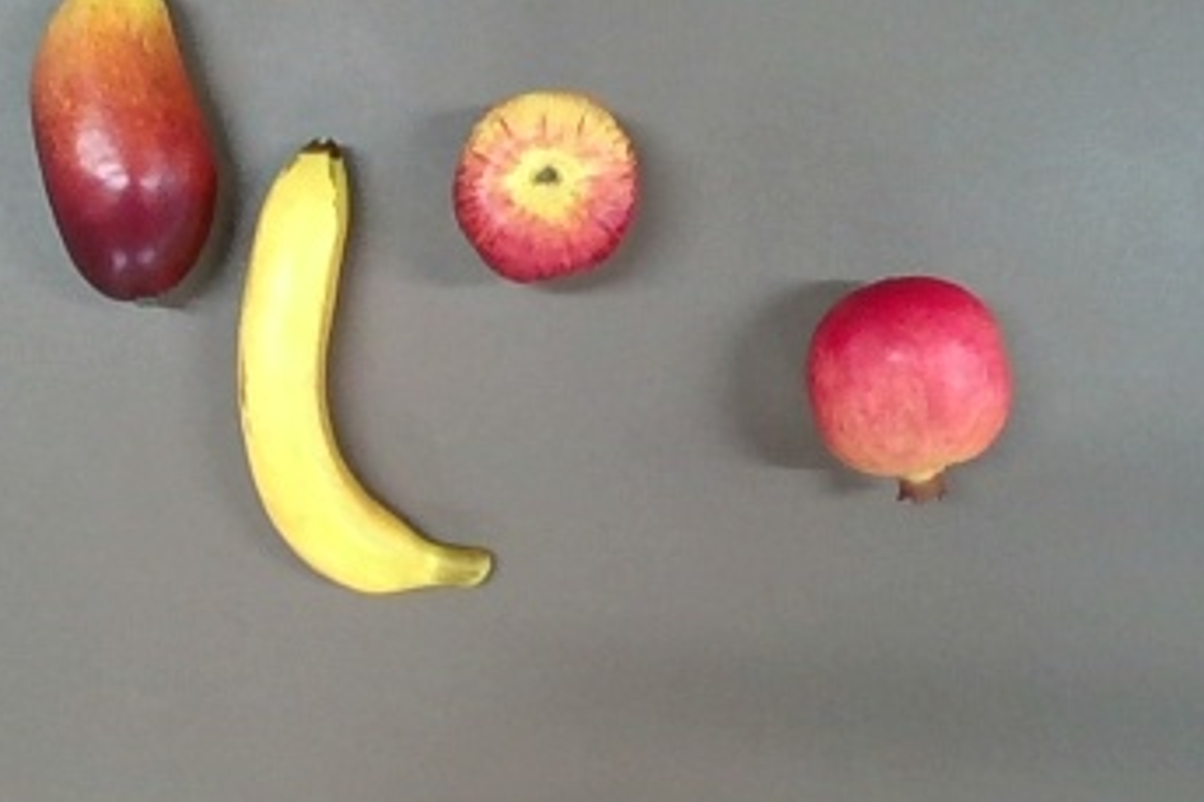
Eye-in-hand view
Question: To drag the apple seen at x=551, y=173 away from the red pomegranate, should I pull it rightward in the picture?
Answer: No

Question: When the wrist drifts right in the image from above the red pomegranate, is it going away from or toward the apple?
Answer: Away from

